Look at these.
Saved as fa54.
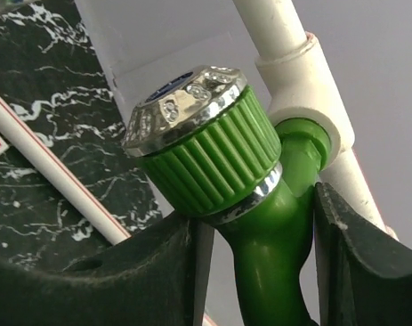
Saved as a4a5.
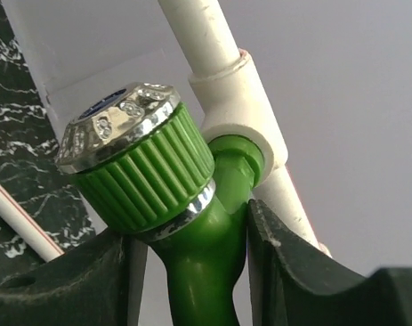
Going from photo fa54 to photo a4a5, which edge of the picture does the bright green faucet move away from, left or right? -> right
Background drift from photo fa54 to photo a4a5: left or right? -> left
